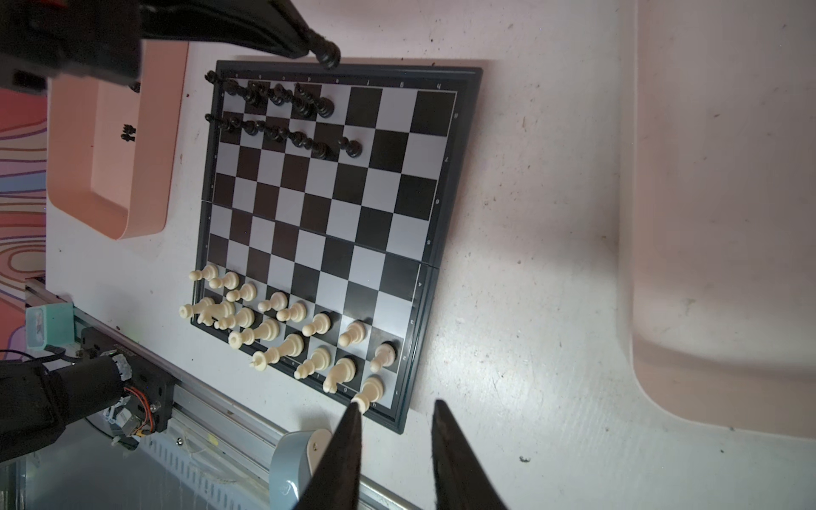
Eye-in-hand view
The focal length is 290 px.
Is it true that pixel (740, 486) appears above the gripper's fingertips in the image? no
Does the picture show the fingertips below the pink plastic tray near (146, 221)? yes
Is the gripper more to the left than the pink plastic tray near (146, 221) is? no
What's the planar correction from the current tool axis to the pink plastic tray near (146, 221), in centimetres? left: 27.6, down: 2.7
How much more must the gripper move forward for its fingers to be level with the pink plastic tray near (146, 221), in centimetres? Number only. 24.6
